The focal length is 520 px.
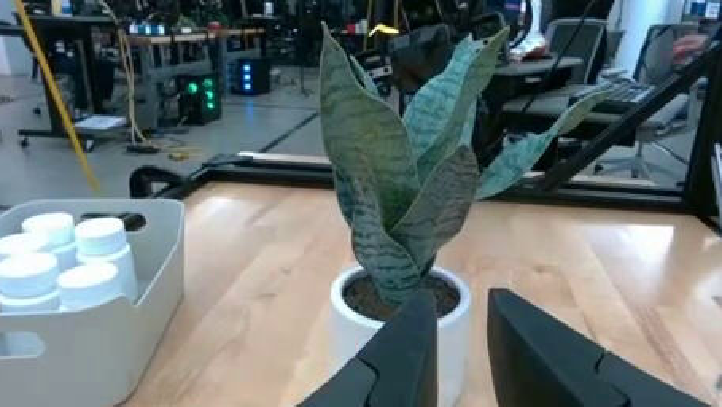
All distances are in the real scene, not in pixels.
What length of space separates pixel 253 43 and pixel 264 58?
0.599 feet

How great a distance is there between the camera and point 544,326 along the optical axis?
81 millimetres

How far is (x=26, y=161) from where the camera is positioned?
3.706 metres

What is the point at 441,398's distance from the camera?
0.323 meters

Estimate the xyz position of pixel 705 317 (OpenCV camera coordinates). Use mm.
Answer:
(319, 105, 444)

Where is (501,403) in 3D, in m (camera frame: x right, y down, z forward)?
(0.025, 0.036, 0.090)

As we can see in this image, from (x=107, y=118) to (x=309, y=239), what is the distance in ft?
14.244

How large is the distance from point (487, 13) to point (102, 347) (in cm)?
46.5

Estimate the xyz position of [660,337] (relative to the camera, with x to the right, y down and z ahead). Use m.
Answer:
(0.257, 0.115, 0.415)

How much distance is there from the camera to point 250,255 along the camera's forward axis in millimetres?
564

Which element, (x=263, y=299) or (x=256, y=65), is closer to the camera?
(x=263, y=299)

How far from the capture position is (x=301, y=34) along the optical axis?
17.139 ft

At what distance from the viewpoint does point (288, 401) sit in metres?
0.349

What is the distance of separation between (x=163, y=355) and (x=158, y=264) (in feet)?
0.375

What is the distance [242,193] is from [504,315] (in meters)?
0.688

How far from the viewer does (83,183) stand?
3.310 m

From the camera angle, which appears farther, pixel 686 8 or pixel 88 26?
pixel 88 26

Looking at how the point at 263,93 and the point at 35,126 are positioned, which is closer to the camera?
the point at 35,126

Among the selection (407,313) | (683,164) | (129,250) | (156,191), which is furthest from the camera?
(683,164)

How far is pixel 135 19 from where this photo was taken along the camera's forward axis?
4.489 meters

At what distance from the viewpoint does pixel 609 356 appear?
7.0cm

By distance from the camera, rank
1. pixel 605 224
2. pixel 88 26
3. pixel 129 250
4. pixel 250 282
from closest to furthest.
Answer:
pixel 129 250
pixel 250 282
pixel 605 224
pixel 88 26

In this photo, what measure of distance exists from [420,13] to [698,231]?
459 millimetres
